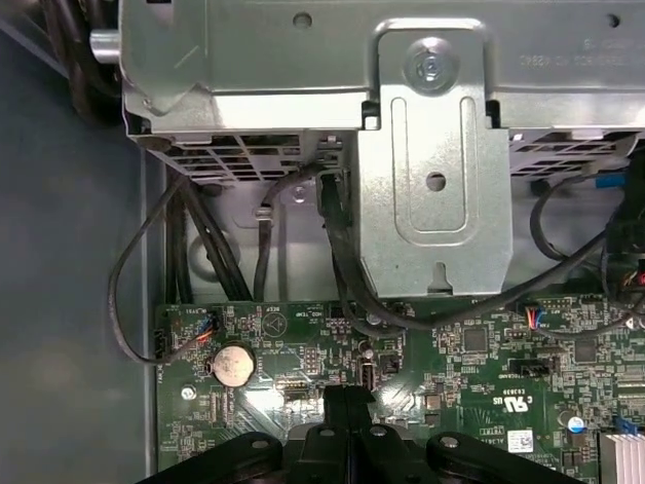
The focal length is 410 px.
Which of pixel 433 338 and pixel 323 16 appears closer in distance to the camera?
pixel 323 16

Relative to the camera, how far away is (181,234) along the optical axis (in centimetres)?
22.0

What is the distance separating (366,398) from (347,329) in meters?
0.07

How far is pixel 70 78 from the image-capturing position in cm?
12.5

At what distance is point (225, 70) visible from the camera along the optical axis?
128mm

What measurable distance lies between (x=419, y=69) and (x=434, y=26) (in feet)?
0.05

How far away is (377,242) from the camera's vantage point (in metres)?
0.13

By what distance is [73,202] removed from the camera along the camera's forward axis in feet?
0.46

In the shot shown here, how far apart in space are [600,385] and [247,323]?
18.6cm

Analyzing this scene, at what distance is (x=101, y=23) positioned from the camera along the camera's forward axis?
0.389 ft

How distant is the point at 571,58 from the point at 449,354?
0.14 metres

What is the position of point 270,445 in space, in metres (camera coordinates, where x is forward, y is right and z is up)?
(0.104, -0.013, -0.053)

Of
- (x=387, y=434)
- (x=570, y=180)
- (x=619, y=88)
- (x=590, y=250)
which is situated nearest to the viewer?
(x=387, y=434)

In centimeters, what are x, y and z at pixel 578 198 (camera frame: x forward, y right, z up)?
(22.8, 14.3, 2.4)

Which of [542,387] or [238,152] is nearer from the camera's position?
[238,152]

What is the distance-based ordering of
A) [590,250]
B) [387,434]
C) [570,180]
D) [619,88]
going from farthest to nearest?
[570,180]
[590,250]
[619,88]
[387,434]

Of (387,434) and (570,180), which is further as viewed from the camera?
(570,180)

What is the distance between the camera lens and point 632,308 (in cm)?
20.5

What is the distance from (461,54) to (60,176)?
135 mm

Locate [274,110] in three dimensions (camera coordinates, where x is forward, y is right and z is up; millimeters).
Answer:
(130, -15, 42)

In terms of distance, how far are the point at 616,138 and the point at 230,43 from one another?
0.14 metres

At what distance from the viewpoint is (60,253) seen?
0.13 meters

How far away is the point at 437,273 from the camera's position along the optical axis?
0.13m
